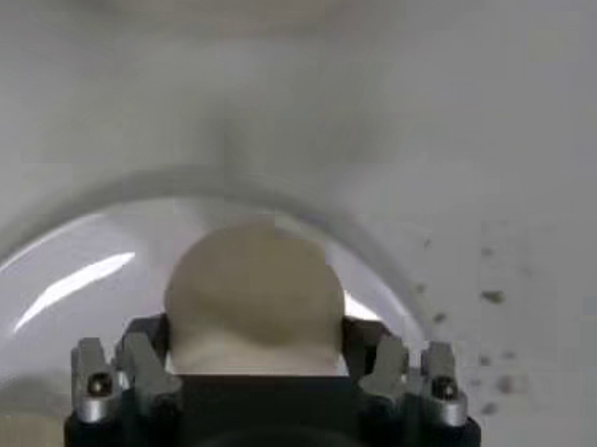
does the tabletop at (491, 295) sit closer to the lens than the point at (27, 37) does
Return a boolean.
False

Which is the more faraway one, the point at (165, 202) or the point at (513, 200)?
point at (513, 200)

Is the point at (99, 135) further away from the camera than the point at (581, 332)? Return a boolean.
False

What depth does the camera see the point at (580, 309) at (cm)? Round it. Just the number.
40

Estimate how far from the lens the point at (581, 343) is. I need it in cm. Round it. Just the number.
40

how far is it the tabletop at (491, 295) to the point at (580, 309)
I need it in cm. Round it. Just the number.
7

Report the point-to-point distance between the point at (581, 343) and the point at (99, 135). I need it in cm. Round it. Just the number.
36

